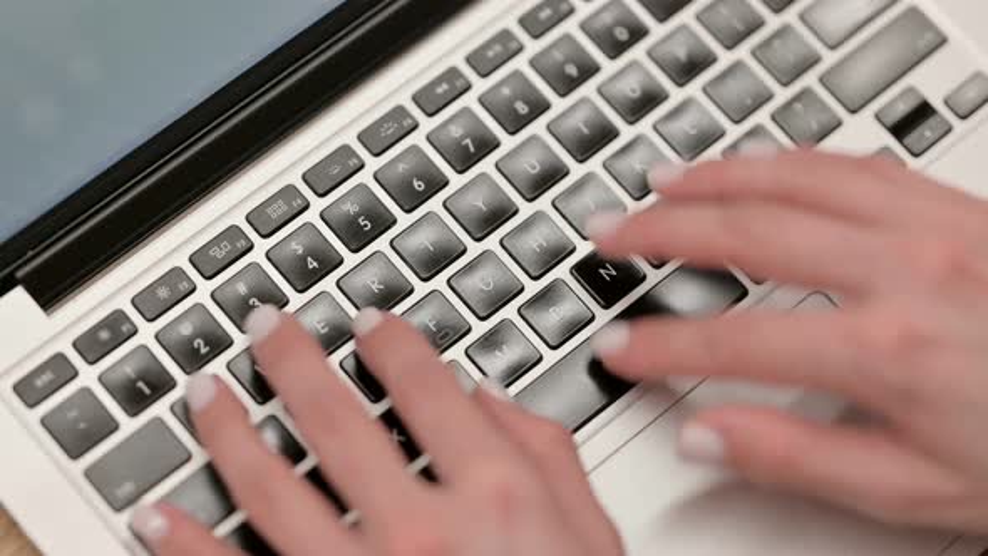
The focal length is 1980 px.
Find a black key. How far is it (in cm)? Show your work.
Location: (883, 59)
Endpoints: (834, 96), (935, 24)
Apparent size = √((935 − 834)² + (96 − 24)²) = 124 px
Actual size ≈ 3.8 cm
Distance = focal length × actual size / apparent size = 1980 × 3.8 / 124 = 60.7 cm
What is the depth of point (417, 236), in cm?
58.2
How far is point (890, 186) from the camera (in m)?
0.578
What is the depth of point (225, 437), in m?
0.553
